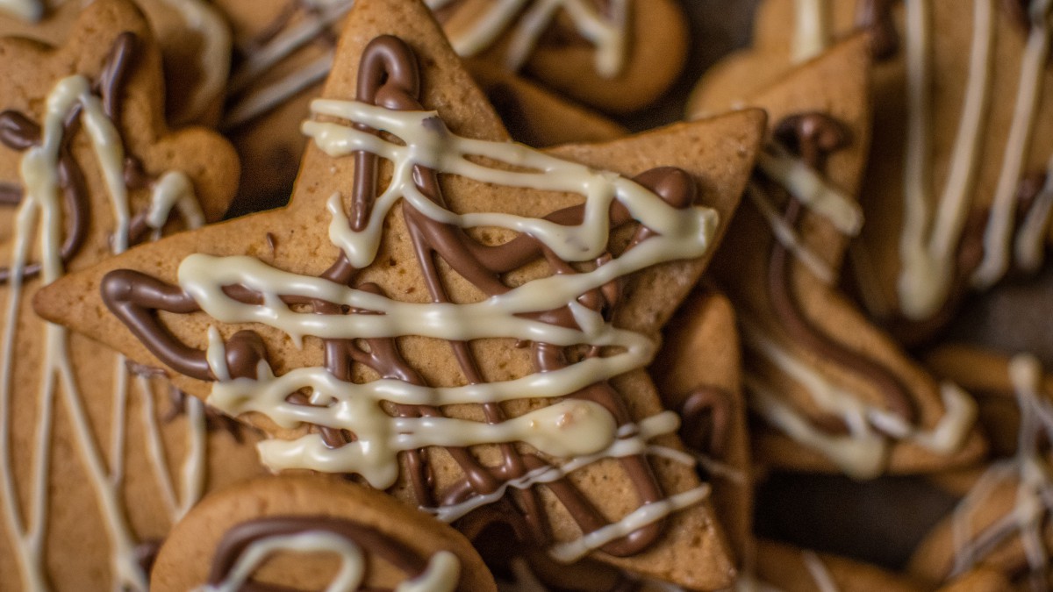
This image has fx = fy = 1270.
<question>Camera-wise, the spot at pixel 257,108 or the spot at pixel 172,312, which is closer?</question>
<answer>spot at pixel 172,312</answer>
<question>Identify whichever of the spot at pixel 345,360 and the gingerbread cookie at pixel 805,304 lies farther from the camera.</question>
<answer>gingerbread cookie at pixel 805,304</answer>
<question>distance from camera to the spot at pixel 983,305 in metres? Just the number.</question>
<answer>0.157</answer>
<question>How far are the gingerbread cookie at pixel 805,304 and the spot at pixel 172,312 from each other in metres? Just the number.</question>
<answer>0.065</answer>
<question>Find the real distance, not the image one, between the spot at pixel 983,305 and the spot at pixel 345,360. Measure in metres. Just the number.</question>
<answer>0.084</answer>
